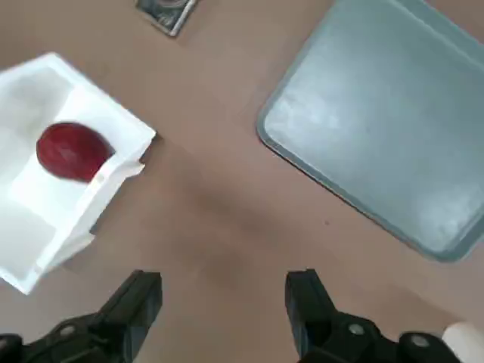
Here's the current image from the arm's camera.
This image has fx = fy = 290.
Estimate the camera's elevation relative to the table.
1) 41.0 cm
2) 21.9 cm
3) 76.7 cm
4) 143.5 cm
1) 41.0 cm
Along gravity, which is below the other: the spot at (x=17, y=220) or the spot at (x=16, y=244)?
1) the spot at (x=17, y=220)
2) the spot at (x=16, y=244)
1) the spot at (x=17, y=220)
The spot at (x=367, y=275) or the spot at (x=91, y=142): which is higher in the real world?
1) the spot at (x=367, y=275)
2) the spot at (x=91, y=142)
2) the spot at (x=91, y=142)
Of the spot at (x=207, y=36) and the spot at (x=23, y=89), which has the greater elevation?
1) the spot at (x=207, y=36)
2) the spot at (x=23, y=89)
2) the spot at (x=23, y=89)
